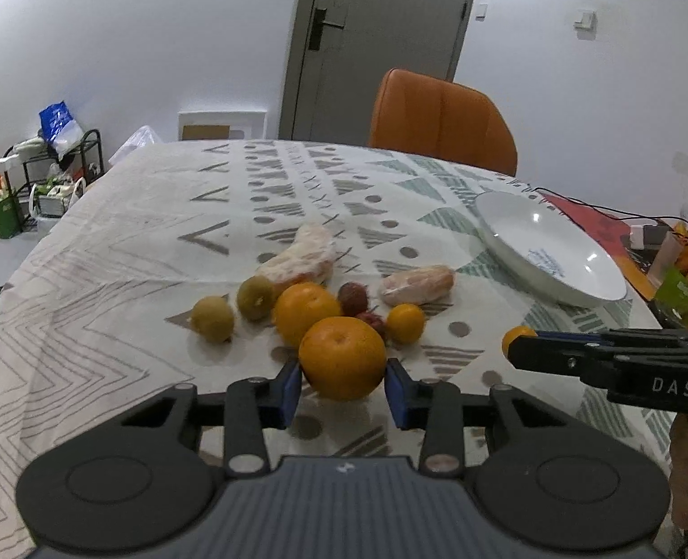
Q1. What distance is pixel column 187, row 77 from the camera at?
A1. 127.2 centimeters

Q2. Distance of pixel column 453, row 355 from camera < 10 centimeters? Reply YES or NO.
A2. NO

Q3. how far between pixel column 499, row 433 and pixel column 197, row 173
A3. 39.6 centimeters

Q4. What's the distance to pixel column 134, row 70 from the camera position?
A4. 115.2 centimeters

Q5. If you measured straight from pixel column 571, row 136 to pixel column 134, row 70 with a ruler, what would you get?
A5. 190.6 centimeters

